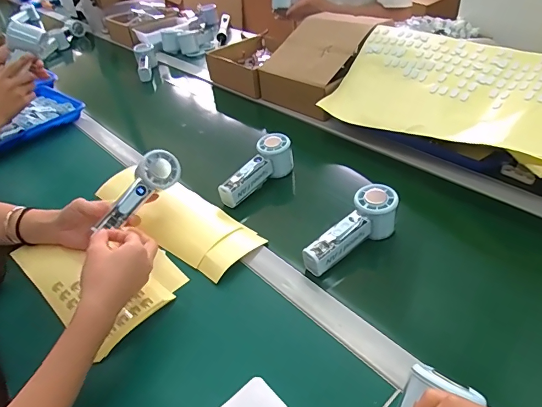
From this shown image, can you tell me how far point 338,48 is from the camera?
82.5cm

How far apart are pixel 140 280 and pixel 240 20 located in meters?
1.675

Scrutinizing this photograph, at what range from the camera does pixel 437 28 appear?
2.762 ft

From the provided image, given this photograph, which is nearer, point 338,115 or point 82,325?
point 82,325

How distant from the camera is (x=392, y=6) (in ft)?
3.826

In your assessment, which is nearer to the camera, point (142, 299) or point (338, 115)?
point (142, 299)

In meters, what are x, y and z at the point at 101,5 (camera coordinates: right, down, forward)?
(-0.617, -0.719, 1.459)

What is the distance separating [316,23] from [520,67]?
1.399 ft

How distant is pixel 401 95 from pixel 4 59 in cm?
75.0

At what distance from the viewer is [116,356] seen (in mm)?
469

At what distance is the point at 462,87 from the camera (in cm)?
64.4

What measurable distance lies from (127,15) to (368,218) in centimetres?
120.5

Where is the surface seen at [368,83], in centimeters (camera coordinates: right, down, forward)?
(18.1, -22.2, 74.6)

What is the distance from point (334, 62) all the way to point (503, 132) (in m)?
0.362

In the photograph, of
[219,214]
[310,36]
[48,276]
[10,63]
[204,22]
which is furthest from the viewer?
[204,22]

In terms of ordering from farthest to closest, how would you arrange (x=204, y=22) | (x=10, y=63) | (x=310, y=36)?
(x=204, y=22) > (x=310, y=36) > (x=10, y=63)

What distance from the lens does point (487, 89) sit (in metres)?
0.630

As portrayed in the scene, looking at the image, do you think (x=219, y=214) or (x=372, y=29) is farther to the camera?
(x=372, y=29)

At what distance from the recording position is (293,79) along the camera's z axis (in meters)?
0.825

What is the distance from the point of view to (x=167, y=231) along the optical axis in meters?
0.641

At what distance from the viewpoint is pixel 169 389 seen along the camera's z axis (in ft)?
1.536

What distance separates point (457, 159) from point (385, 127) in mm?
130

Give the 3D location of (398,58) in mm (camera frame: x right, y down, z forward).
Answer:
(235, -269, 742)
